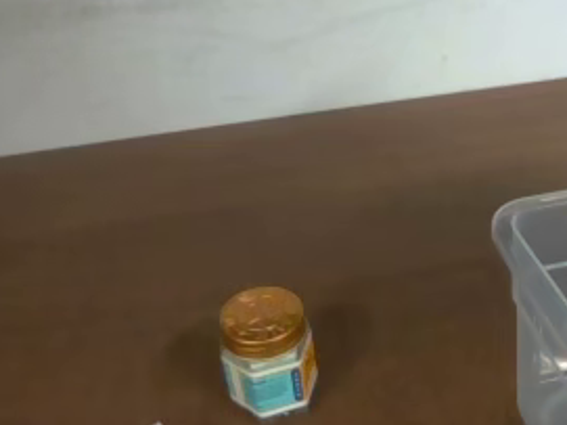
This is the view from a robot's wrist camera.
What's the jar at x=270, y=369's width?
4 centimeters
